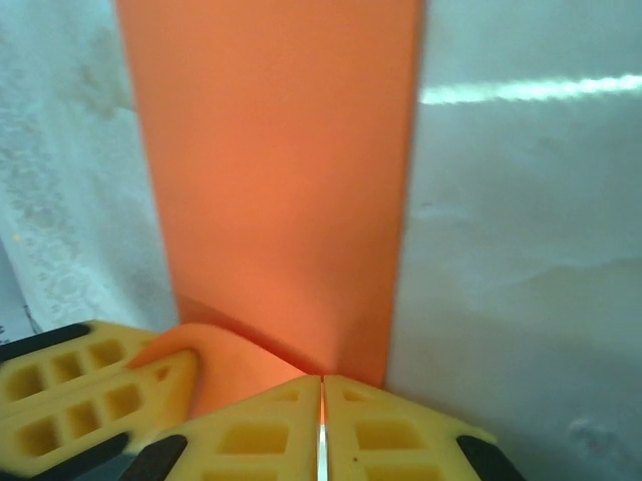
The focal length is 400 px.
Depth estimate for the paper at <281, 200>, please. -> 9.0cm
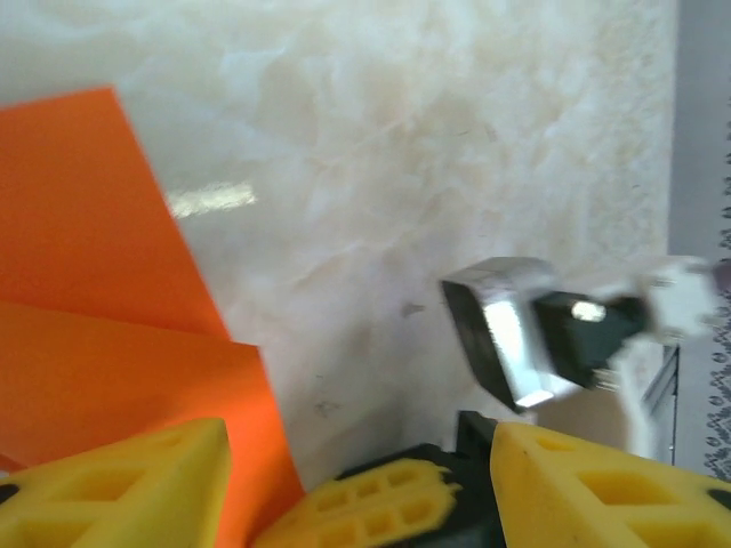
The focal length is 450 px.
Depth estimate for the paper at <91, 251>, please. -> 9.7cm
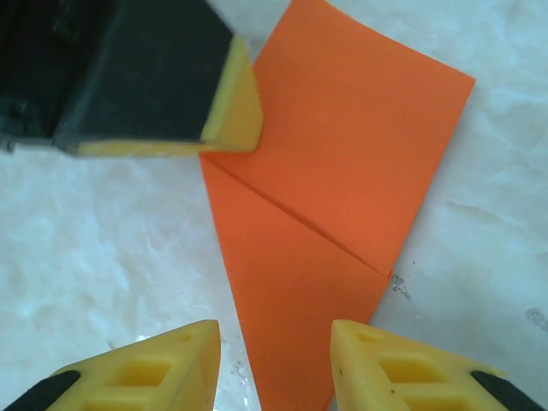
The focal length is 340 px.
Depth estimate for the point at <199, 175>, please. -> 19.6cm
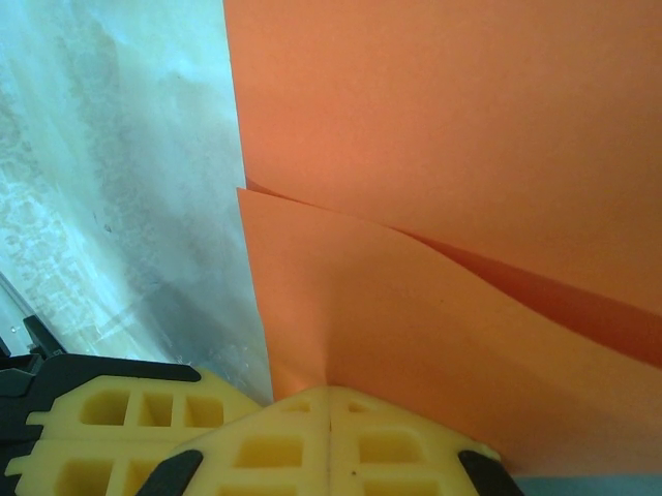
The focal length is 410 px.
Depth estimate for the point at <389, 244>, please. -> 6.5cm
